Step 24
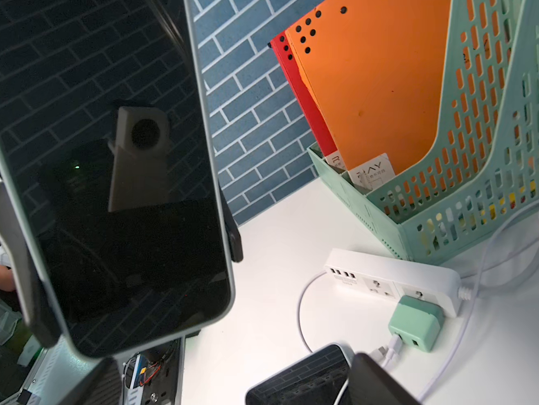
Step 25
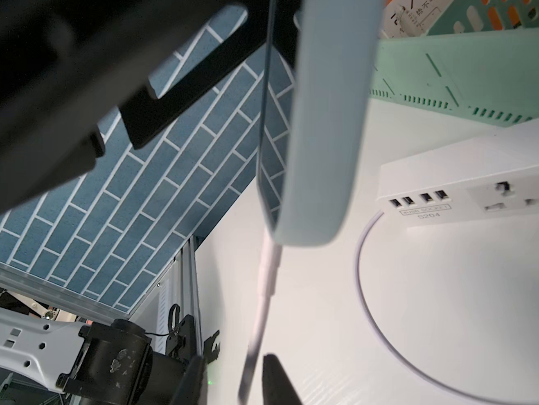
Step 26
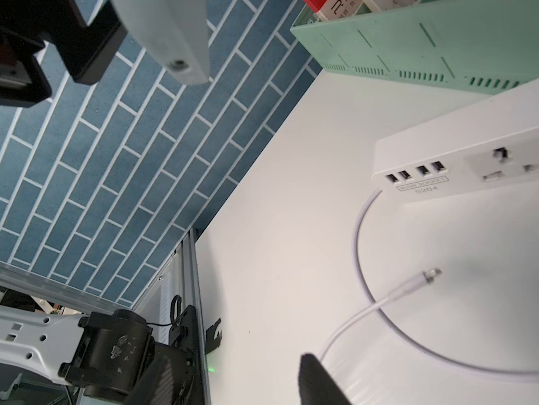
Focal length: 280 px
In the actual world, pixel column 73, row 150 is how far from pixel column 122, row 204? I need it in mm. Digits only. 133
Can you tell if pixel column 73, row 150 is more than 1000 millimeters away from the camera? No
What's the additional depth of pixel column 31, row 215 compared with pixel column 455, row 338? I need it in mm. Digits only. 292
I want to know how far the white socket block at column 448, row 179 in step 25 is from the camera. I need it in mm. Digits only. 207
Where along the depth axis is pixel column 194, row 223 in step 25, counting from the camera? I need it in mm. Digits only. 594
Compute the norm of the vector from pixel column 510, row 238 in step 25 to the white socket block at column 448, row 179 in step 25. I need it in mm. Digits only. 50
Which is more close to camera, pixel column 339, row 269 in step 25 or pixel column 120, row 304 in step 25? pixel column 339, row 269 in step 25
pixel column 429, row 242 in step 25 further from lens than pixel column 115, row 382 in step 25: No
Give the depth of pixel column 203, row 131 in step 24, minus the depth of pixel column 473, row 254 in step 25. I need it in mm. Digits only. -115
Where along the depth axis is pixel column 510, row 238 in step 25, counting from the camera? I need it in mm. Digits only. 205
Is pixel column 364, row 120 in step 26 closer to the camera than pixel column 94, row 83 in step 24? No
